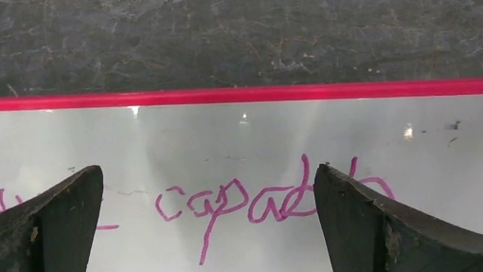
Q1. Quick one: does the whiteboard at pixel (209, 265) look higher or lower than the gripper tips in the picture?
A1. Lower

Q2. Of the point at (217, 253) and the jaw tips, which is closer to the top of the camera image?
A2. The jaw tips

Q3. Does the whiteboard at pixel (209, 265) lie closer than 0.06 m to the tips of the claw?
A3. No

